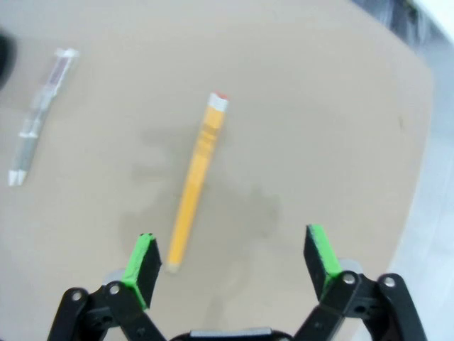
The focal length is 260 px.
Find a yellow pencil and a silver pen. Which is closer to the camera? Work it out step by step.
Yellow pencil: at (196, 177), depth ≈ 24.3 cm
Silver pen: at (40, 116), depth ≈ 19.7 cm
Compare the depths: 19.7 < 24.3
Closer to the camera: silver pen
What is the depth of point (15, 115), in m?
0.193
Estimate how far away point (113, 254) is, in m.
0.230
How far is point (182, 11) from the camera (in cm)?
22.5
